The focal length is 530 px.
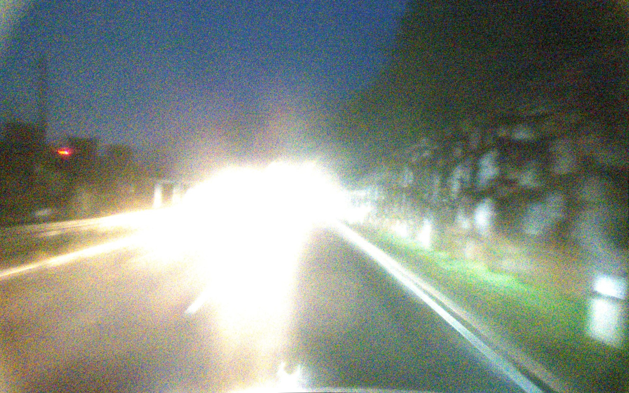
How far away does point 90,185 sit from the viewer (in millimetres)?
15809

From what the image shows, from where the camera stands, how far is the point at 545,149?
25.8 ft

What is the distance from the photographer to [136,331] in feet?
19.1

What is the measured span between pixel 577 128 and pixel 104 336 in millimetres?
6297

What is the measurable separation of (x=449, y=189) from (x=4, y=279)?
9987 millimetres

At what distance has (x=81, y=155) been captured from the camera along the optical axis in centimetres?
1569

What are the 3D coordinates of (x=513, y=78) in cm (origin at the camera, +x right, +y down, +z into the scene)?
(701, -394, 1908)

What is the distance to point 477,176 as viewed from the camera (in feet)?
35.3

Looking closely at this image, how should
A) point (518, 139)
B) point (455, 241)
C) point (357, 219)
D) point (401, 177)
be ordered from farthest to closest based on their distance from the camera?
point (357, 219), point (401, 177), point (455, 241), point (518, 139)

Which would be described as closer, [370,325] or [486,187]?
[370,325]

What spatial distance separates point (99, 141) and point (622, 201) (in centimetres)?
1475

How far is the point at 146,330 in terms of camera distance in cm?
590

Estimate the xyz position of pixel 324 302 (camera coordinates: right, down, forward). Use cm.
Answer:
(6, 148, 753)

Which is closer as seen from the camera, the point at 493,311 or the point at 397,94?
the point at 493,311

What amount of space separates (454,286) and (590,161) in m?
2.66

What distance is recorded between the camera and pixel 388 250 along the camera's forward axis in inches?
548

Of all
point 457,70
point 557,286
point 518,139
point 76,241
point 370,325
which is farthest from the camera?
point 457,70

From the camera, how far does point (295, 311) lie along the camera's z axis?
710cm

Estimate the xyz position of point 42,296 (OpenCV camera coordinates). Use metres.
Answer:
(-2.16, 0.77, 4.13)

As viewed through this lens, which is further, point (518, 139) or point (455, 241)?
point (455, 241)

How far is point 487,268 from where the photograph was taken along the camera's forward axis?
921cm

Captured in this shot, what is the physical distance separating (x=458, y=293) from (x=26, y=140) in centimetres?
1026

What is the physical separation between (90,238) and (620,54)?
546 inches
